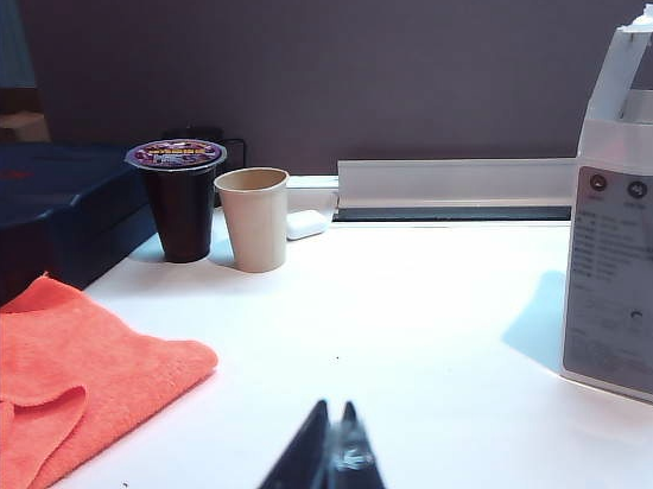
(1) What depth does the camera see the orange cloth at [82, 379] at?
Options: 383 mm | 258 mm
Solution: 383 mm
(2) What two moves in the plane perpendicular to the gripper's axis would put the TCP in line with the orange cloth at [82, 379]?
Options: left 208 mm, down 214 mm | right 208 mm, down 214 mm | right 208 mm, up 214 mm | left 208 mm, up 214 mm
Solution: left 208 mm, down 214 mm
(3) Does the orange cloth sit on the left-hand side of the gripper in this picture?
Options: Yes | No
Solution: Yes
